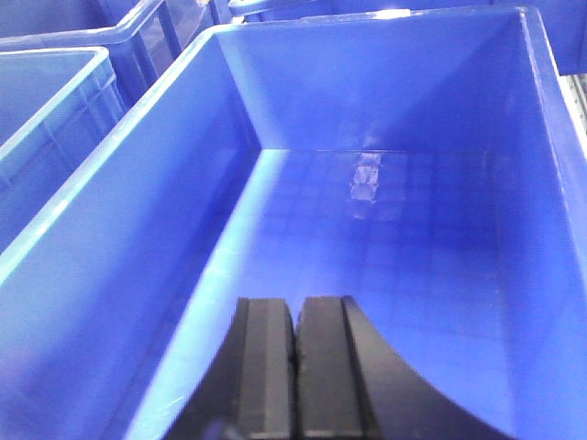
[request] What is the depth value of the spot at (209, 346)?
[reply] 40.8 centimeters
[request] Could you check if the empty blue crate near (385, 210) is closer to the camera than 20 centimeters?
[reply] no
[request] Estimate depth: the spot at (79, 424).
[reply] 34.4 centimeters
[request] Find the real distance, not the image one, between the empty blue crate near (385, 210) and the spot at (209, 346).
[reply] 23.6 centimeters
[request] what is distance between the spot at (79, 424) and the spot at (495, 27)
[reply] 51.3 centimeters
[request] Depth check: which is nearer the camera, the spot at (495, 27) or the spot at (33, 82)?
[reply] the spot at (495, 27)
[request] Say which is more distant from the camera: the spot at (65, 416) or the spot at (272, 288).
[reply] the spot at (272, 288)
